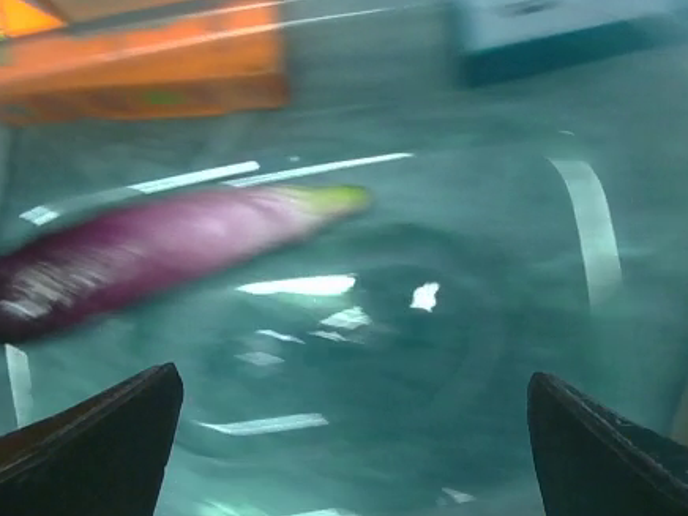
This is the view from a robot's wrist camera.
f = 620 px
Input: To extend this photo's scene beyond the purple eggplant at pixel column 142, row 251, continuing away from the gripper, should I add canvas on the left or right edge?
A) right B) left
Output: B
Input: After giving the photo a quarter turn to the right, is the gripper above or below the purple eggplant at pixel column 142, row 251?
A) above B) below
Output: B
